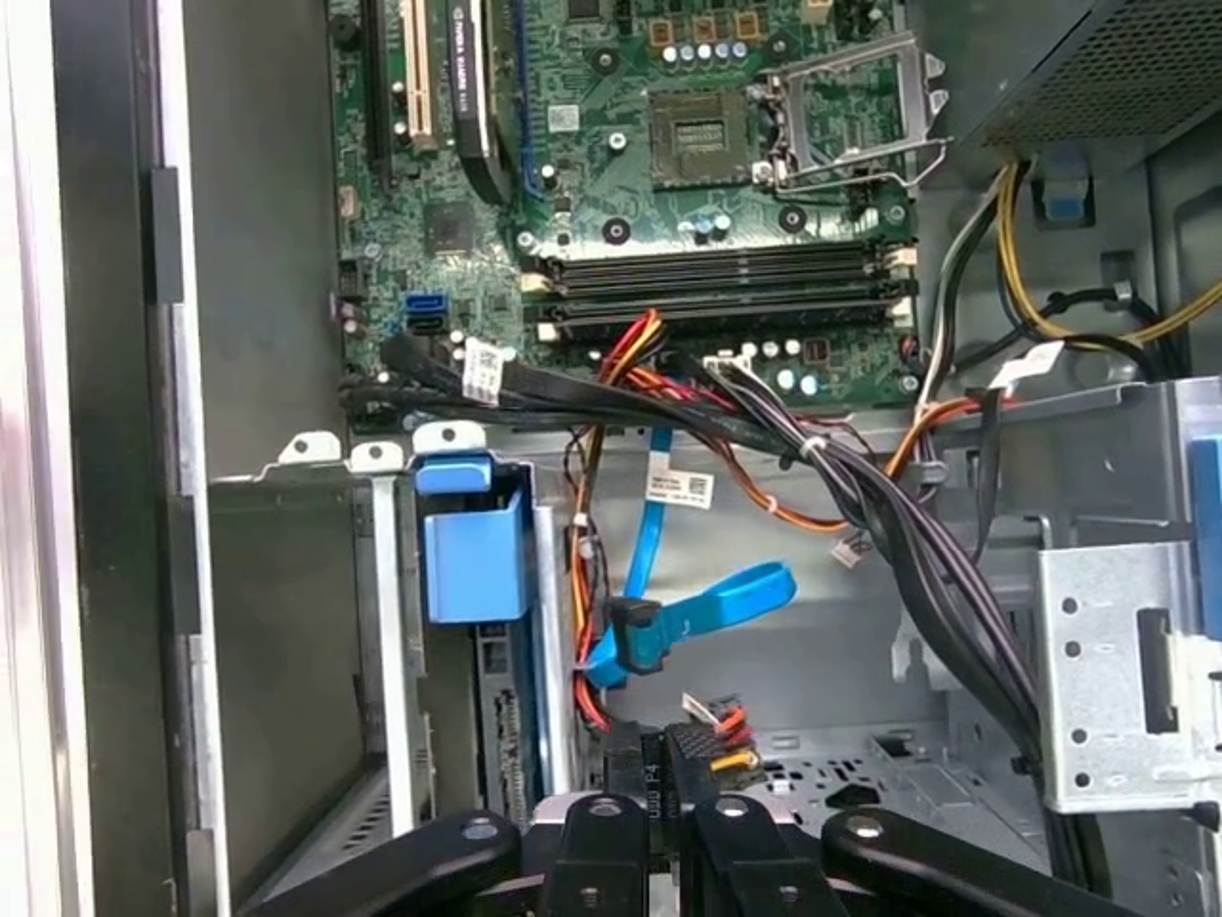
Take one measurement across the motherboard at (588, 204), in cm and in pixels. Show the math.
Physical span: about 24.2 cm
Opposite edges: (338, 204), (909, 204)
Span in pixels = 909 - 338 = 571 px
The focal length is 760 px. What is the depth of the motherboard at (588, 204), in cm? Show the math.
Depth = focal length * physical span / span in pixels = 760 * 24.2 / 571 = 32.2 cm
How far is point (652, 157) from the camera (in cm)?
32.1
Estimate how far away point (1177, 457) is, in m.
0.174
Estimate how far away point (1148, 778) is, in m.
0.171
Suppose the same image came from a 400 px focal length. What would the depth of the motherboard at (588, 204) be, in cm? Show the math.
Depth = focal length * physical span / span in pixels = 400 * 24.2 / 571 = 17.0 cm
